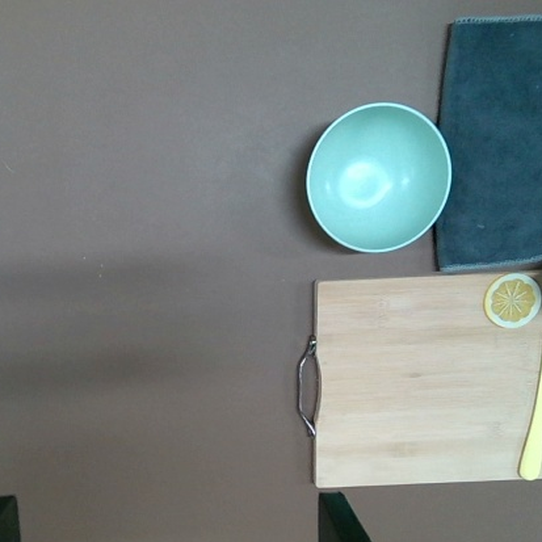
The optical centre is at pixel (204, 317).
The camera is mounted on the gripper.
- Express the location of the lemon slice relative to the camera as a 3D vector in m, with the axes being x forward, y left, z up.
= (0.525, -0.323, 0.023)
